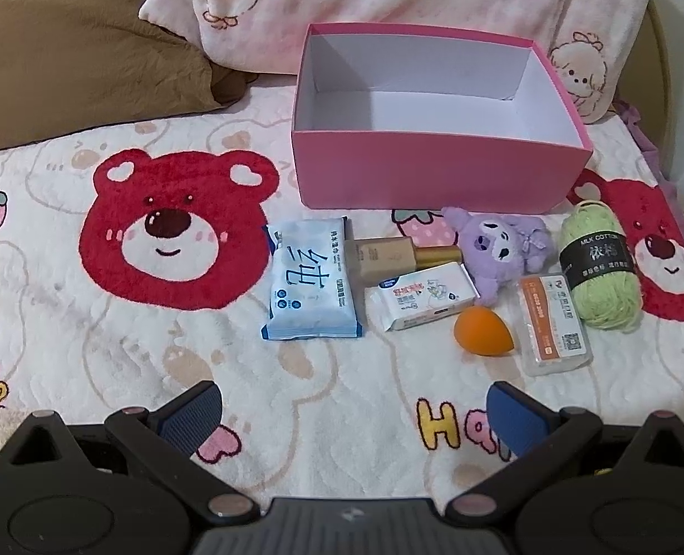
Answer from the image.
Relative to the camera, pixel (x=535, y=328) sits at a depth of 30.0 centimeters.
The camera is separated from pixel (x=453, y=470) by 26.4 centimeters.
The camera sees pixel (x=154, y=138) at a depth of 44.6 centimeters.
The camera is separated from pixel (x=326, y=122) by 44.0 centimeters.
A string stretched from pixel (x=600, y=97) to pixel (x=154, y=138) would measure 56.2 centimeters.
